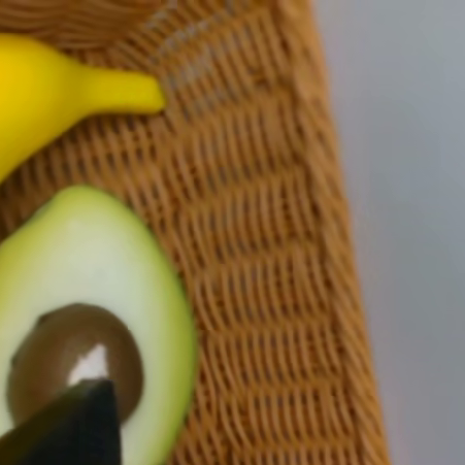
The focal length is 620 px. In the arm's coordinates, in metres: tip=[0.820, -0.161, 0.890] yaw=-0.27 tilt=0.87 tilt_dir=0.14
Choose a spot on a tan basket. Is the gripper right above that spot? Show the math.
Tan basket: pixel (233, 177)
Spot straight below the gripper: (145, 351)
Offset right in the picture ≈ 0.046 m
Offset up in the picture ≈ 0.048 m
Picture right, in the arm's axes = (cos(yaw), sin(yaw)) = (cos(-0.27), sin(-0.27)) = (0.964, -0.267)
Picture up, in the arm's axes = (-sin(yaw), cos(yaw)) = (0.267, 0.964)
Move = offset right × picture right + offset up × picture up = 0.046 × (0.964, -0.267) + 0.048 × (0.267, 0.964) = (0.057, 0.034) m
New position = tip + move = (0.820, -0.161) + (0.057, 0.034) = (0.877, -0.127) m
Length of the move = √(0.057² + 0.034²) = 0.066 m
Lined up (within 0.02 m)? 0.066 ≥ 0.02, so no
